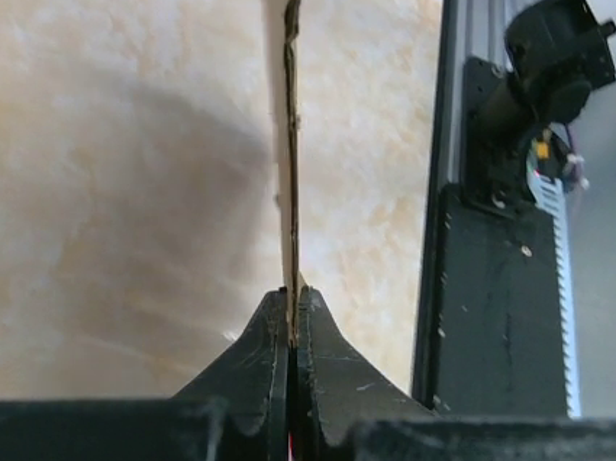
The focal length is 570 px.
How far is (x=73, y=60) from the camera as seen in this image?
443 mm

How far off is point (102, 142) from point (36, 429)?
416 mm

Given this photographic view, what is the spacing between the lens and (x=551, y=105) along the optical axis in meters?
0.467

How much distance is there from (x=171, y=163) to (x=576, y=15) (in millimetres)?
337

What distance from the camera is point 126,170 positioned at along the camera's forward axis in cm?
41.5

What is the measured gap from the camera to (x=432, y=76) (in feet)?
1.948

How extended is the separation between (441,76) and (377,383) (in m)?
0.561

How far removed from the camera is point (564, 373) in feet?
1.518

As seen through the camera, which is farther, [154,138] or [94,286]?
[154,138]

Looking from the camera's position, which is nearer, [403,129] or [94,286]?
[94,286]

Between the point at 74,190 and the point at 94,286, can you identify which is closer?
the point at 94,286

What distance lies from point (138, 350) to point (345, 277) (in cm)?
16.4

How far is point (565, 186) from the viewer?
57.8 centimetres

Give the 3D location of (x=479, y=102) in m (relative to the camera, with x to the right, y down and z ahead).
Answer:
(0.174, -0.131, 0.580)

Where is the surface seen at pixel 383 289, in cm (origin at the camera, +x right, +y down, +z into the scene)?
(5.9, 4.6, 44.7)

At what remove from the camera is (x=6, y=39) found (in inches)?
16.90

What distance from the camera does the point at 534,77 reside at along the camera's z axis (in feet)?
1.508

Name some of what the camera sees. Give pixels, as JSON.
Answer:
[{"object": "sheet", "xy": [292, 100]}]
